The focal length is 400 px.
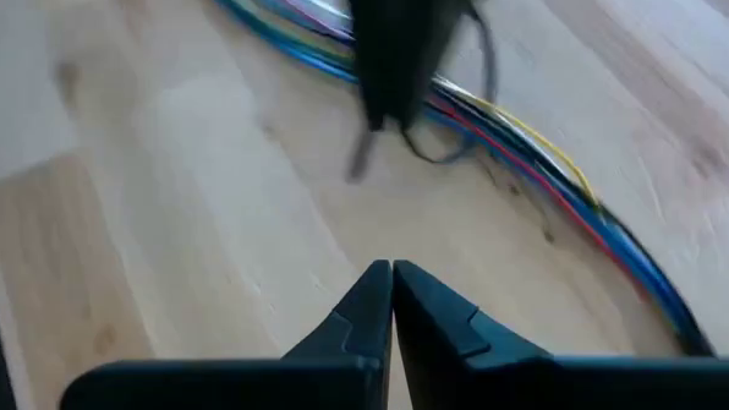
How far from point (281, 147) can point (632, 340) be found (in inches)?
7.04

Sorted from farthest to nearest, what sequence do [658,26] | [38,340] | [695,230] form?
[658,26], [695,230], [38,340]

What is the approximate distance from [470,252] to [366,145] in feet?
0.236

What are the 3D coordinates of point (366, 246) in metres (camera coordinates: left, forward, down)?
(-0.001, 0.179, 0.019)

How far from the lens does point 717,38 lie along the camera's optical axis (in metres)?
0.229

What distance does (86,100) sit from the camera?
203mm

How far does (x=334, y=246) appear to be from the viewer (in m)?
0.178

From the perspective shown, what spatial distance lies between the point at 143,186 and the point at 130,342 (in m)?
0.071

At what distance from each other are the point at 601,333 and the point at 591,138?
9.6cm

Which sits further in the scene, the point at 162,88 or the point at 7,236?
the point at 162,88

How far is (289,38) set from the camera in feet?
0.728

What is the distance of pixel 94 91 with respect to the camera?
0.674 feet

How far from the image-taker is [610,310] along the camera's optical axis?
171 mm

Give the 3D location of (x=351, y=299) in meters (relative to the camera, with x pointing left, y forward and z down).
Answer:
(0.003, 0.078, 0.019)

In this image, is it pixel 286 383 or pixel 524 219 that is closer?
pixel 286 383

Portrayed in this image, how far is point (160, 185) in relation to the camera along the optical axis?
0.187 m

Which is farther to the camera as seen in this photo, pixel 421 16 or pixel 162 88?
pixel 162 88

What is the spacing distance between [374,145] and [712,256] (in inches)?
6.44

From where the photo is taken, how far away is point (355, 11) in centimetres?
12.7

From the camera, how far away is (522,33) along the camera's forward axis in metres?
0.227

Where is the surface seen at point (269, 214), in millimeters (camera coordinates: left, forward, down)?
(44, 183, 5)

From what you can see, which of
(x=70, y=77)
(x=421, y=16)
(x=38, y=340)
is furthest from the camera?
(x=70, y=77)

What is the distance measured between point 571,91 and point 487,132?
5.6cm
